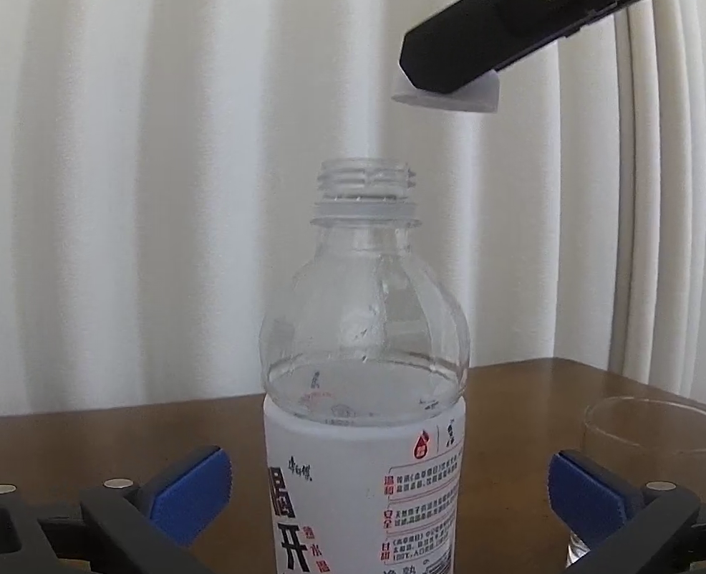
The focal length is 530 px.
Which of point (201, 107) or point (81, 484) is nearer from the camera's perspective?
point (81, 484)

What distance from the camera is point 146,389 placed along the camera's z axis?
19.73 inches

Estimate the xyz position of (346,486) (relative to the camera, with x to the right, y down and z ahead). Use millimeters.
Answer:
(-2, 49, 126)

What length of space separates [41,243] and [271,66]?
284 mm

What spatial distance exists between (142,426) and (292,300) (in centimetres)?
34.2

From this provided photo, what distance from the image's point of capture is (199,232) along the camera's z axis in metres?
0.497

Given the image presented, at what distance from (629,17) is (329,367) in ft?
2.655

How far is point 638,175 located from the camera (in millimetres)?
685

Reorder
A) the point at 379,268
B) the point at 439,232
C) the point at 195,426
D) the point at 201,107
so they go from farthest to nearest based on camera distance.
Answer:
the point at 439,232 > the point at 201,107 > the point at 195,426 > the point at 379,268

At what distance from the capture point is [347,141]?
56.1cm

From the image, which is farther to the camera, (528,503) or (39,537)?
(528,503)

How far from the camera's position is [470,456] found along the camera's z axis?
371mm

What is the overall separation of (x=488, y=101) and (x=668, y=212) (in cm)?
70.0

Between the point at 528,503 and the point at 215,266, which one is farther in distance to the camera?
the point at 215,266

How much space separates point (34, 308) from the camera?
1.449 ft

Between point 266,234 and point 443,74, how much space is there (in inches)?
17.24

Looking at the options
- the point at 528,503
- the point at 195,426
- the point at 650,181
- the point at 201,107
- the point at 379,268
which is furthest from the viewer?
the point at 650,181

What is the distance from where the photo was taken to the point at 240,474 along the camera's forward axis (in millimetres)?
341

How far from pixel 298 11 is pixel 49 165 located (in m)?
0.295

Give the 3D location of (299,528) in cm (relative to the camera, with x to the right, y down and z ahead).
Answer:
(-1.5, 6.4, 13.2)

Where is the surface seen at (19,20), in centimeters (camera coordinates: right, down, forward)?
(-32.6, -26.3, 39.9)

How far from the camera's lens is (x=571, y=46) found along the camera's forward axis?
66.8 centimetres

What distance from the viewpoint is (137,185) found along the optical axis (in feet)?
1.578
